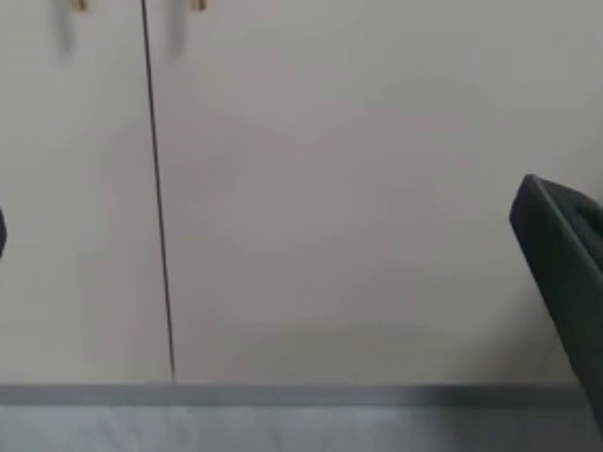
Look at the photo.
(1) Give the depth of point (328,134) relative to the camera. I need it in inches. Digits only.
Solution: 22.7
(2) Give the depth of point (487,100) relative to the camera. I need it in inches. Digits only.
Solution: 22.5
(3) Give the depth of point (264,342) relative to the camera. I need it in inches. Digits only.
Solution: 29.5
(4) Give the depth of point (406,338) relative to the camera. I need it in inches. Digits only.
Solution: 30.1
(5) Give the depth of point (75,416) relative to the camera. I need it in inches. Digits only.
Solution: 34.1
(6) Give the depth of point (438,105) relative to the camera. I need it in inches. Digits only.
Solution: 22.4
